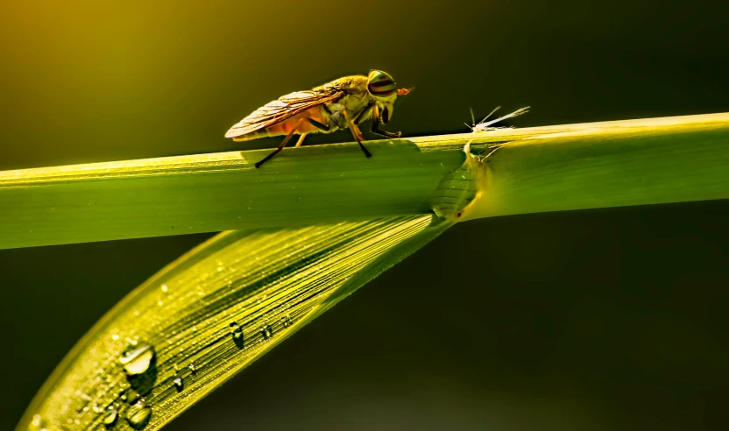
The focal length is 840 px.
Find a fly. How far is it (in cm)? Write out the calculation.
Location: (325, 110)
Edge pixels: (225, 133), (411, 89)
Size in pixels = √((411 − 225)² + (133 − 89)²) = 191 px
Actual size ≈ 1.6 cm
Distance from the camera = focal length × actual size / size in pixels = 840 × 1.6 / 191 = 7.0 cm
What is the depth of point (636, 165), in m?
0.05
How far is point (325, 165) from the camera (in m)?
0.05
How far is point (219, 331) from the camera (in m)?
0.05
